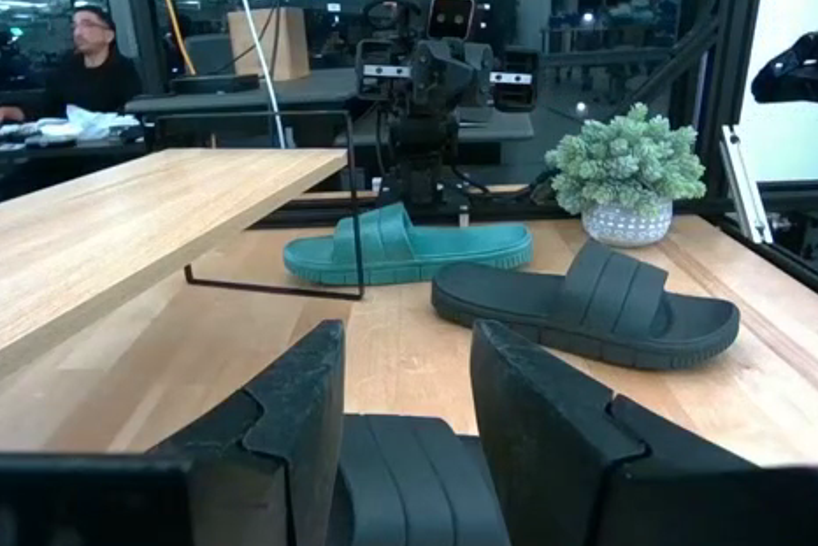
In gripper-forward terms, how far away is the black slide at (597,311) from the tips? Report lengths in inches.
=> 11.0 inches
How far should the hand move laterally to line up with the black slide at (597,311)? Report lengths in inches.
=> right: 6.5 inches
